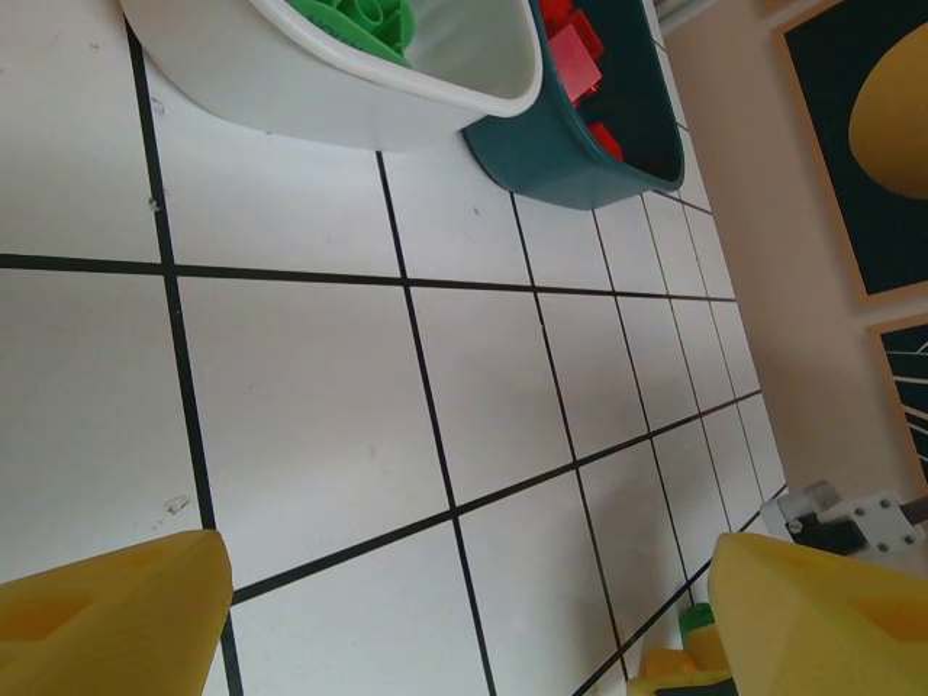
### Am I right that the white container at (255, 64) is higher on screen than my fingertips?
Yes.

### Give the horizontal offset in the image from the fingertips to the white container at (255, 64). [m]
0.064 meters to the left, roughly.

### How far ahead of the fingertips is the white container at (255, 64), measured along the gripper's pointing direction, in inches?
4.8 inches along the approach axis.

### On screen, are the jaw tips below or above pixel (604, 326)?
In the image, the jaw tips are below pixel (604, 326).

